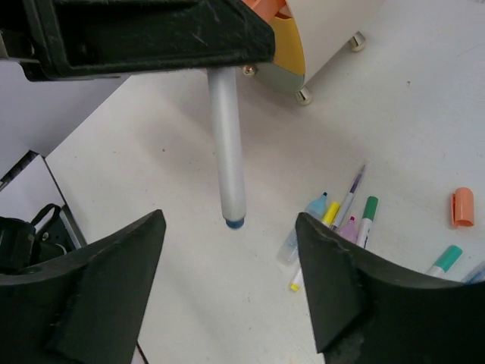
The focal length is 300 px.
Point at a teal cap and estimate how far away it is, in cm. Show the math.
Location: (453, 252)
Edge pixels: (440, 267), (457, 246)
Size in pixels = √((457 - 440)² + (267 - 246)²) = 27 px
Physical size ≈ 2.9 cm
Distance from the camera = focal length · physical size / size in pixels = 300 · 2.9 / 27 = 32.2 cm
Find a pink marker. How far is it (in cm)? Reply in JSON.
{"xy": [351, 231], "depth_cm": 36.1}
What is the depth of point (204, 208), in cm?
46.0
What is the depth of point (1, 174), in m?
0.679
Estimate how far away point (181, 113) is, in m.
0.567
